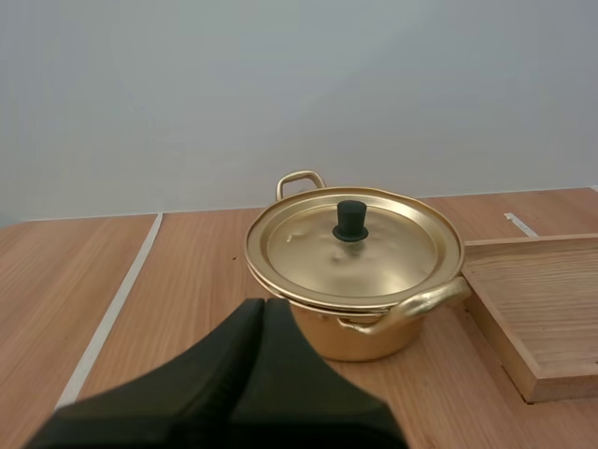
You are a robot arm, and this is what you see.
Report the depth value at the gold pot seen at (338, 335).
It's roughly 9.9 in from the lens.
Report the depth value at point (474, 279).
It's roughly 12.5 in from the lens.
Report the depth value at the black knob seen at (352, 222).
It's roughly 10.8 in from the lens.
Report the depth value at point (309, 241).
It's roughly 11.3 in from the lens.
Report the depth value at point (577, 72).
It's roughly 17.4 in from the lens.
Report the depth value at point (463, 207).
It's roughly 19.1 in from the lens.
